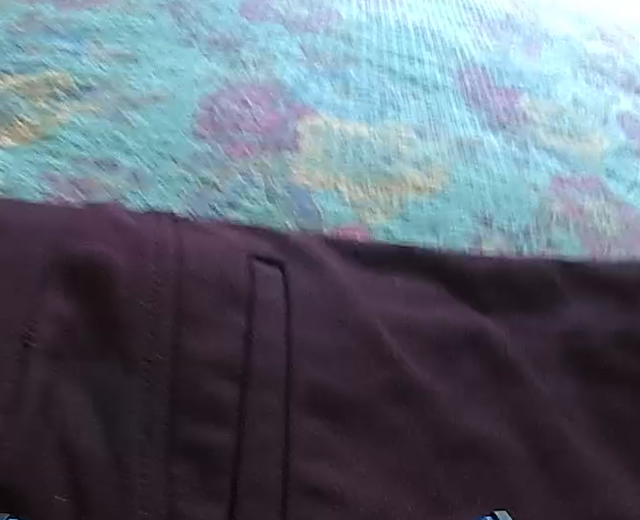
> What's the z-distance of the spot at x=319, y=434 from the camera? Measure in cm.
14.5
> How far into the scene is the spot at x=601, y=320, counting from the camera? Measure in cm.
21.6
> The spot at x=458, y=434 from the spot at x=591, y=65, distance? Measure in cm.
47.0
